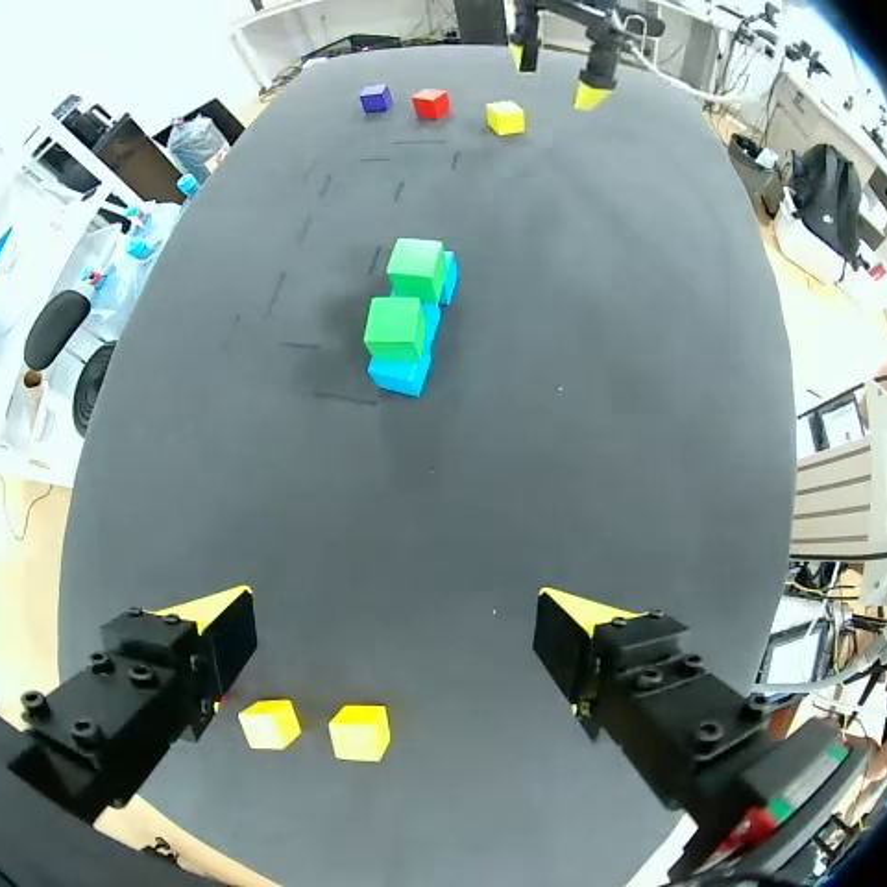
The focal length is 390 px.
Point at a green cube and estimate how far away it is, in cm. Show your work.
Pixel: (394, 337)
Edge pixels: (366, 328), (424, 328)
Size in the image = 424 - 366 = 58 px
Physical size ≈ 3.3 cm
Depth = focal length · physical size / size in the image = 390 · 3.3 / 58 = 22.2 cm
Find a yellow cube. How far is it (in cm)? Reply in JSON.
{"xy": [361, 730], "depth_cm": 19.4}
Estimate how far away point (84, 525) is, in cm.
31.7
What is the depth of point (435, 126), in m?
0.323
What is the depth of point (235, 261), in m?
0.334
